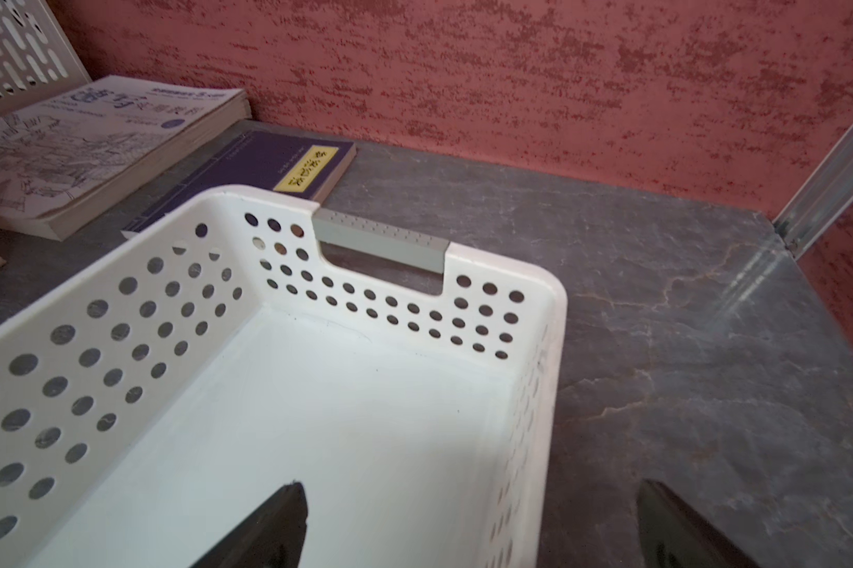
Camera view: the white basket at (352, 432) left or right of the gripper?
Left
Camera view: the dark blue book at (265, 162) left or right of the gripper?
Left
What vertical jog, in the gripper's frame, puts the fingertips in line with the dark blue book at (265, 162) in centimeters?
Up by 5.0cm
